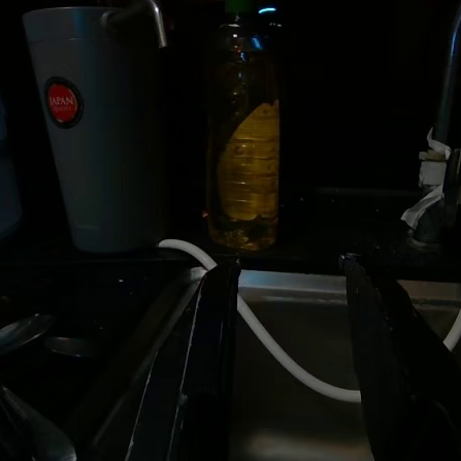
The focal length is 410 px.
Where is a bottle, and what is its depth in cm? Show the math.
Position in the image: (247, 162)
Edge pixels: (241, 250), (245, 24)
Size in pixels = √((245 - 241)² + (250 - 24)²) = 226 px
Actual size ≈ 23.7 cm
Distance = focal length × actual size / size in pixels = 410 × 23.7 / 226 = 43.0 cm
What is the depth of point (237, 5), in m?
0.401
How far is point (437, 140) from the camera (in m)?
0.418
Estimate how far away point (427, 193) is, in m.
0.429
